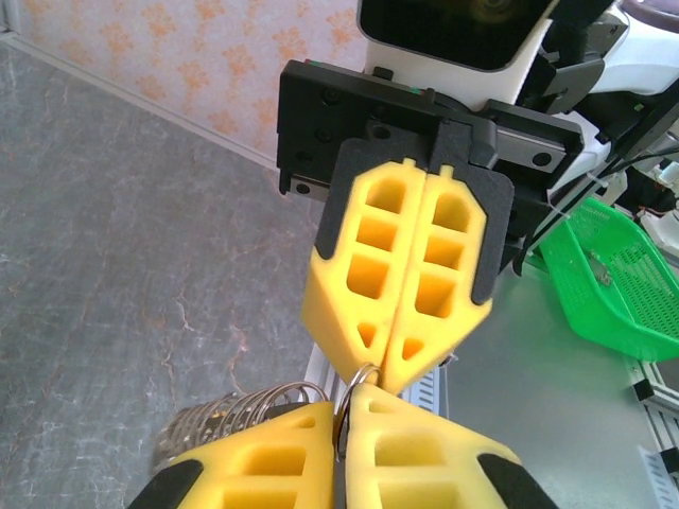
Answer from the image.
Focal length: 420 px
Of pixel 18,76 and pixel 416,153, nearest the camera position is pixel 416,153.
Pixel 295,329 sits 503 mm from the camera.
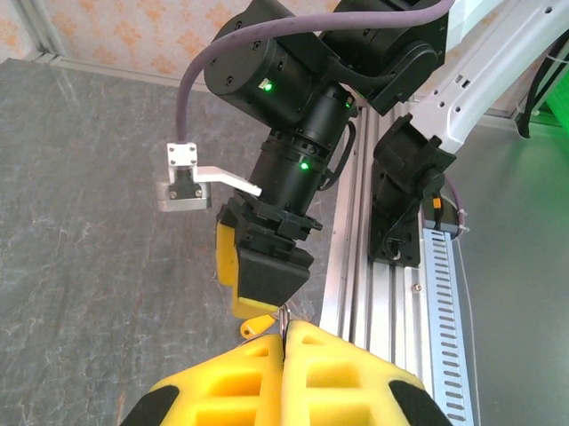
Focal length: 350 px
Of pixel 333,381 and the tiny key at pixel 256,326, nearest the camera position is pixel 333,381.
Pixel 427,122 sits 400 mm from the camera.
